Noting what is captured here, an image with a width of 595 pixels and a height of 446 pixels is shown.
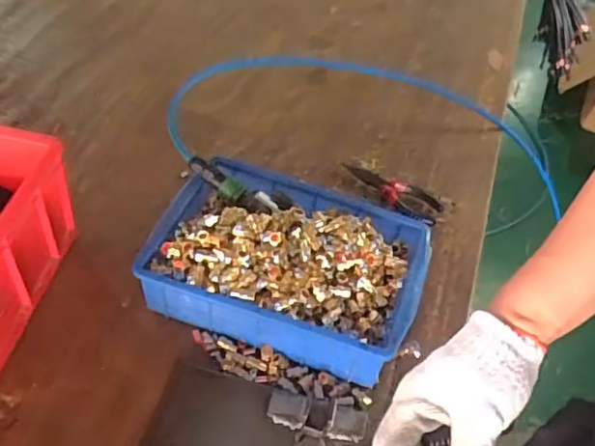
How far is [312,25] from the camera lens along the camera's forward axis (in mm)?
1181

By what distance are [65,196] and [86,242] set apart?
81 mm

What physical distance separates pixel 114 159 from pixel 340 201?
0.342 meters

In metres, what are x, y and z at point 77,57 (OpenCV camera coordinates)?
(-0.386, -0.291, 1.025)

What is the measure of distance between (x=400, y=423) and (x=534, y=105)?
2.212m

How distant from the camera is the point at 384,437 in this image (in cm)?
41.2

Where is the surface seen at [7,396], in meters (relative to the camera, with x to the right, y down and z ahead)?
(-0.299, 0.179, 0.602)

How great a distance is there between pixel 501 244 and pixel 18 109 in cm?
149.3

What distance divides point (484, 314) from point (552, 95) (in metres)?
2.063

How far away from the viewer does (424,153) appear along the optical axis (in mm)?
928

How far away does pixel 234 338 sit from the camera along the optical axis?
0.657 m

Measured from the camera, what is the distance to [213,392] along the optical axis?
60.6 cm

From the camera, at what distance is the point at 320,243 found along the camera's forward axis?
642 mm

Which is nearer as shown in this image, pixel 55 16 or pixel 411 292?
pixel 411 292

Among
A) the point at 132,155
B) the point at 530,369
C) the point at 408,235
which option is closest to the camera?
the point at 530,369

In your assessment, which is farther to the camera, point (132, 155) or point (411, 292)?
point (132, 155)

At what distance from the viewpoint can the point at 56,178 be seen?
676 mm

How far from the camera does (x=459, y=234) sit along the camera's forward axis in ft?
2.725

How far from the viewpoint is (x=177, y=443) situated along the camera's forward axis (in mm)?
574

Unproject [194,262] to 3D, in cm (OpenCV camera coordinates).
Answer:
(-11.1, 4.2, 63.2)

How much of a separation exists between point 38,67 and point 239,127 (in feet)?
1.256

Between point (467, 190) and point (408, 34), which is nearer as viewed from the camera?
point (467, 190)

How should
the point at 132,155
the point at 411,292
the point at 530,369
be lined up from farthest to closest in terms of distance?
the point at 132,155 → the point at 411,292 → the point at 530,369
